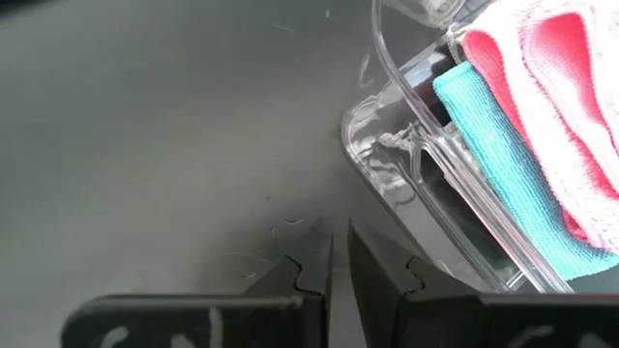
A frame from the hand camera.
The camera is separated from the spot at pixel (329,99) by 197 mm.
The Euclidean distance from the spot at pixel (329,172) to the spot at pixel (79,49) measures 166 mm.
The spot at pixel (39,269) has a depth from the camera of 164 mm.
The distance from the camera to the spot at pixel (299,266) is 69 mm.
The distance between the lens and the spot at pixel (208,46) is 194 mm.
The distance from the camera to the spot at pixel (329,172) is 190 mm.
